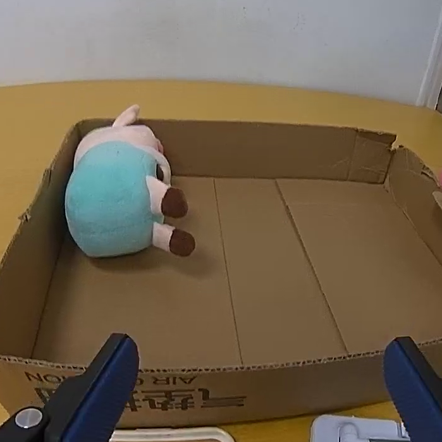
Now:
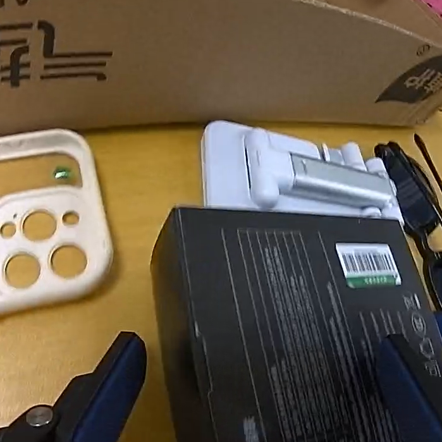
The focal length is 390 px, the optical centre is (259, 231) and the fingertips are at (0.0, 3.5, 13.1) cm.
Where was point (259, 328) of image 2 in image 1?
out of view
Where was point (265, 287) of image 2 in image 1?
out of view
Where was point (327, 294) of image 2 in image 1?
out of view
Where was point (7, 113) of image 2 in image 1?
[178, 417]
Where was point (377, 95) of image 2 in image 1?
out of view
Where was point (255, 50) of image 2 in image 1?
[344, 381]
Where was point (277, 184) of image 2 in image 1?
out of view
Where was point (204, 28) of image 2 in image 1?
[306, 380]
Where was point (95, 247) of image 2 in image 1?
out of view
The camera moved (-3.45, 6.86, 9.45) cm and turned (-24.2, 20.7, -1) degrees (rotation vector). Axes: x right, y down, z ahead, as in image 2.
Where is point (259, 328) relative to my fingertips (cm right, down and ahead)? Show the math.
Match in image 1: out of view, so can't triangulate
Depth by eye ≈ 10.7 cm
Right of the camera = (x − centre x) × depth / focal length = (259 − 259) × 10.7 / 390 = 0.0 cm
Down from the camera = (y − centre y) × depth / focal length = (328 − 231) × 10.7 / 390 = 2.7 cm
From the fingertips = (right, down, depth) − fingertips = (0.0, 2.7, 10.7) − (0.0, 3.5, 13.1) = (0.0, -0.8, -2.4) cm
Would the fingertips close on that exact spot? maybe
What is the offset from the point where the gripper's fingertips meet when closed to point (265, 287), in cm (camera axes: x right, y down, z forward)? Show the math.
Match in image 1: out of view, so can't triangulate
Depth by eye ≈ 11.5 cm
Right of the camera = (x − centre x) × depth / focal length = (265 − 259) × 11.5 / 390 = 0.2 cm
Down from the camera = (y − centre y) × depth / focal length = (287 − 231) × 11.5 / 390 = 1.7 cm
From the fingertips = (right, down, depth) − fingertips = (0.2, 1.7, 11.5) − (0.0, 3.5, 13.1) = (0.2, -1.8, -1.6) cm
Would the fingertips close on that exact spot? no
